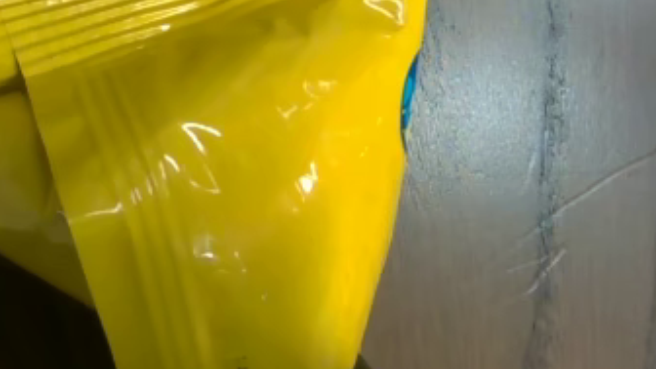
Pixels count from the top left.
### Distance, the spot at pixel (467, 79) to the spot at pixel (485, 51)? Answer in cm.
approx. 0.5 centimeters

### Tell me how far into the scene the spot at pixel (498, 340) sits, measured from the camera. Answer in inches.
approx. 4.6 inches

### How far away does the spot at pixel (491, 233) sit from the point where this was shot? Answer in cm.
approx. 10.9 centimeters

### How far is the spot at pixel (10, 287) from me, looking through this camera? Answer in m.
approx. 0.092 meters

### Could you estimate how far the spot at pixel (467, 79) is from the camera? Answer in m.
approx. 0.097 meters

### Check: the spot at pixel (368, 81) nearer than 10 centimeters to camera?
yes

